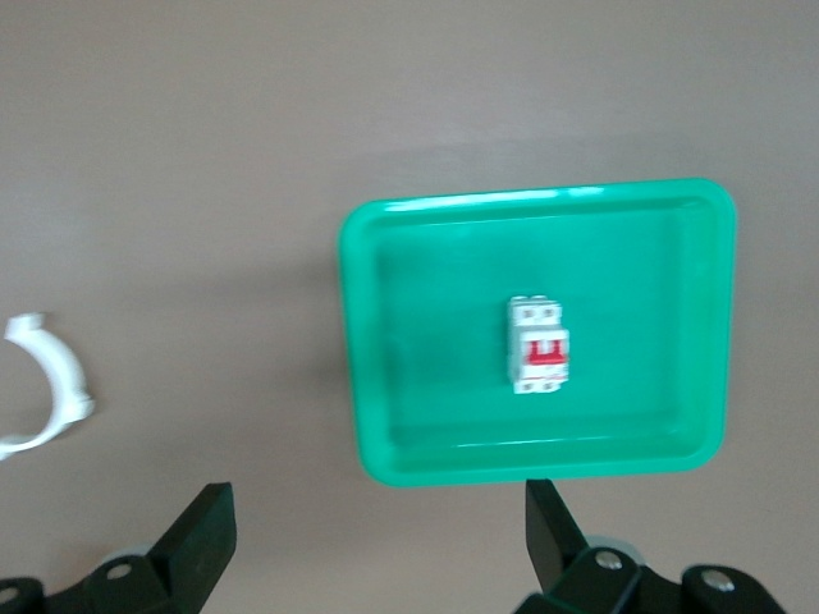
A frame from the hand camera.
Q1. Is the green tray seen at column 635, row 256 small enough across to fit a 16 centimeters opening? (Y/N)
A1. N

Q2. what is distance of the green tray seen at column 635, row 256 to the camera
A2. 44.2 centimeters

